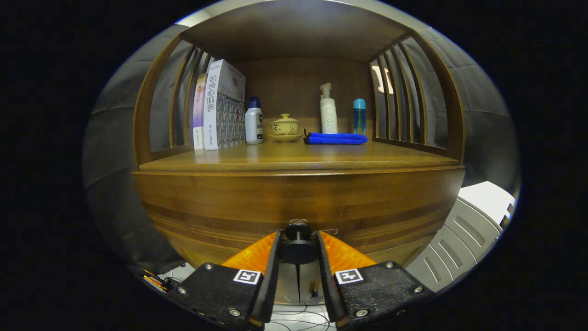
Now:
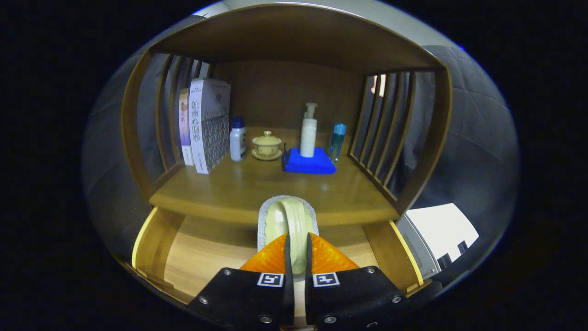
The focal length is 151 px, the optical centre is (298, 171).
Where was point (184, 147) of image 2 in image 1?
[196, 128]
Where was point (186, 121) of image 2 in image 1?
[201, 101]
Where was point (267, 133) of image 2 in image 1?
[285, 115]
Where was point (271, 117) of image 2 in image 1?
[287, 109]
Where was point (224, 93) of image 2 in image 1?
[240, 80]
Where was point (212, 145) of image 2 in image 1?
[226, 123]
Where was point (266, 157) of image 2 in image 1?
[286, 135]
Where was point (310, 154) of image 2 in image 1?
[334, 132]
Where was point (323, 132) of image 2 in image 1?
[343, 117]
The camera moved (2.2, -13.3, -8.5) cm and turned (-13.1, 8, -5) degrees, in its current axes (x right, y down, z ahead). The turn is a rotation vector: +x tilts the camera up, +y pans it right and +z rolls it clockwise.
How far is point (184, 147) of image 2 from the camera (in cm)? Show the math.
Same point in image 1: (196, 128)
Lens distortion: too large to triangulate
Depth ~ 30.8 cm
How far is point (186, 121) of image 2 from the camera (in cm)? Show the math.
Same point in image 1: (201, 101)
Lens distortion: too large to triangulate
Depth ~ 27.0 cm
